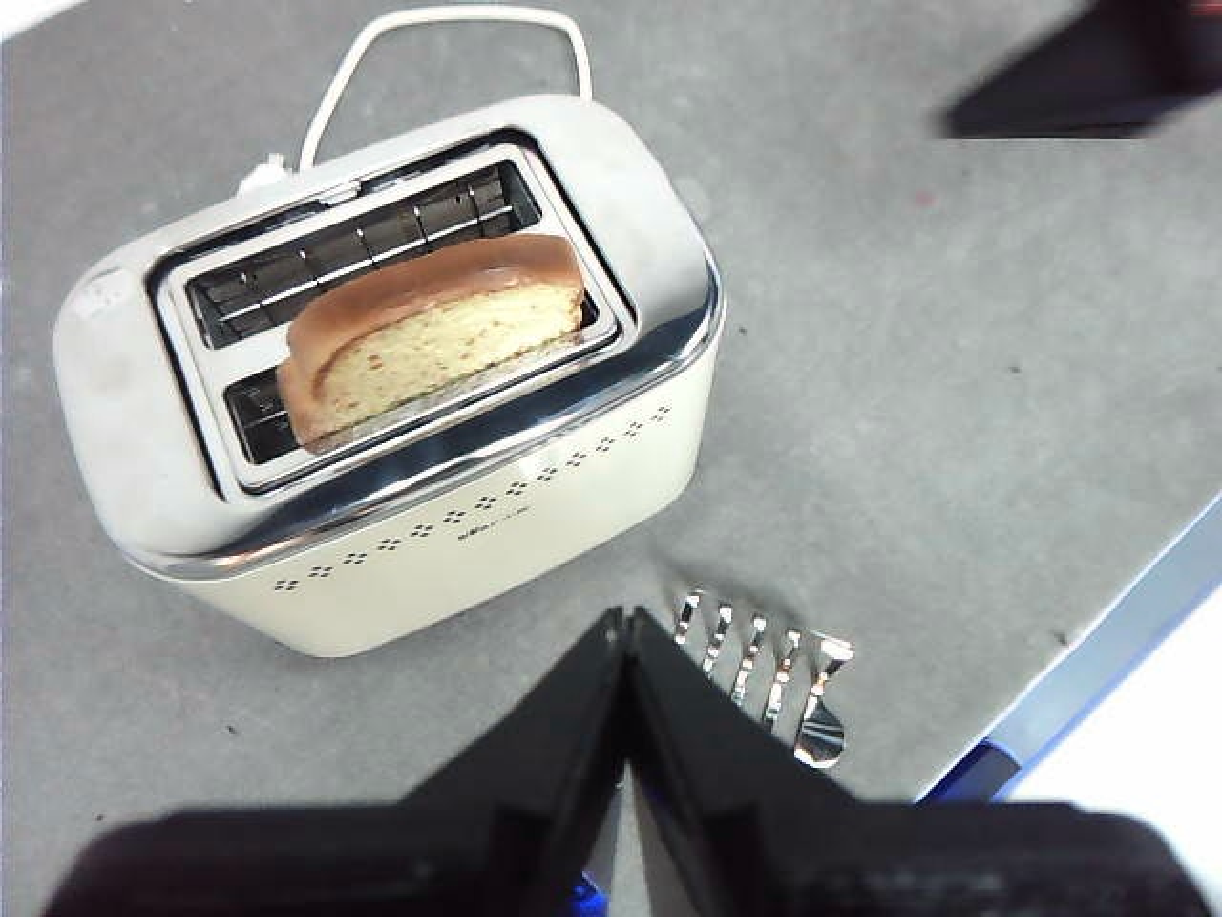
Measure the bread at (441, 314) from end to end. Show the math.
Real size ~ 11.0 cm
Edges: (280, 386), (573, 257)
Size in pixels = sqrt((573 - 280)**2 + (386 - 257)**2) = 320 px
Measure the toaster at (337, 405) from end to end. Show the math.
Real size ~ 23.8 cm
Edges: (104, 523), (695, 227)
Size in pixels = sqrt((695 - 104)**2 + (523 - 227)**2) = 661 px
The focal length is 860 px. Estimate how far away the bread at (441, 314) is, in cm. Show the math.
Depth = focal length * real size / size in pixels = 860 * 11.0 / 320 = 29.6 cm
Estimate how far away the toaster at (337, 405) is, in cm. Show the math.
Depth = focal length * real size / size in pixels = 860 * 23.8 / 661 = 31.0 cm
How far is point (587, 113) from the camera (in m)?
0.363
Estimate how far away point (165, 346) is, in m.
0.321
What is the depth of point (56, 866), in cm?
42.3
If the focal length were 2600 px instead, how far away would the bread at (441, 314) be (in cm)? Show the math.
Depth = focal length * real size / size in pixels = 2600 * 11.0 / 320 = 89.4 cm
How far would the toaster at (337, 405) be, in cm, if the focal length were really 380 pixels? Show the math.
Depth = focal length * real size / size in pixels = 380 * 23.8 / 661 = 13.7 cm
